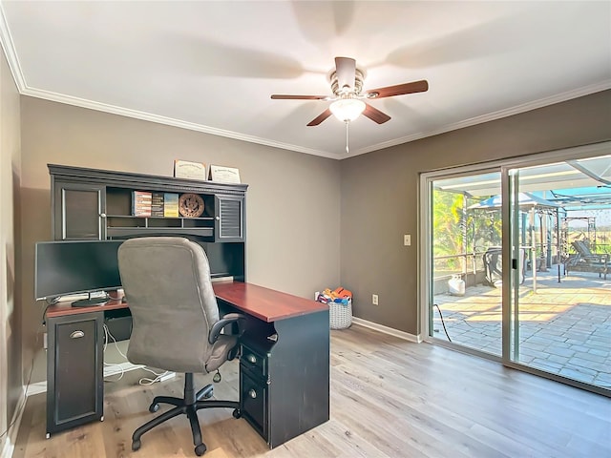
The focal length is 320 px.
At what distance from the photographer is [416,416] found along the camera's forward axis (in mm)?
2174

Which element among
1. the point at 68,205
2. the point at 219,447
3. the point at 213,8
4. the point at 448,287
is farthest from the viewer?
the point at 448,287

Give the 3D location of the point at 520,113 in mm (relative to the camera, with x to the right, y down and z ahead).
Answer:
(1920, -1034, 2811)

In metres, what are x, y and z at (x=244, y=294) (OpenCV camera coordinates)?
(-0.48, 0.51, 2.48)

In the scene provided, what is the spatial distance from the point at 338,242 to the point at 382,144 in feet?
4.95

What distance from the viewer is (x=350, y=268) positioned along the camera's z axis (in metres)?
4.46

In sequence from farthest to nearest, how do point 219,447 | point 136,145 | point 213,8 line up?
point 136,145 > point 219,447 > point 213,8

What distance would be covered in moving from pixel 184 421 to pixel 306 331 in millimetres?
1059

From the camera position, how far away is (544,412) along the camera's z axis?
219cm

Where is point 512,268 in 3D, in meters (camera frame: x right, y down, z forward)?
(1.95, 0.37, 2.98)

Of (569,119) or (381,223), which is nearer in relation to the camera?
(569,119)

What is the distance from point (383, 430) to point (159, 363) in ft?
4.80

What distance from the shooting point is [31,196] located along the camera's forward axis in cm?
246

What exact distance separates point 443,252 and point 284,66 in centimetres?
265

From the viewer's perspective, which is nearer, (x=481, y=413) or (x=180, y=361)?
(x=180, y=361)

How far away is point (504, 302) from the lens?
3.02 metres

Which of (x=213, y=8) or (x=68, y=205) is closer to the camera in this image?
(x=213, y=8)

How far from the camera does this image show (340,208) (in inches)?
182

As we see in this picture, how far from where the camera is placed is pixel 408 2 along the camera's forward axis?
5.05 ft

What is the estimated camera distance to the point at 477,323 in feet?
10.9

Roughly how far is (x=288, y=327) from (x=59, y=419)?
1566mm

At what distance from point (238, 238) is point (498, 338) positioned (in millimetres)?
2752

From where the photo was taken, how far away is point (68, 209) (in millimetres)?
2326
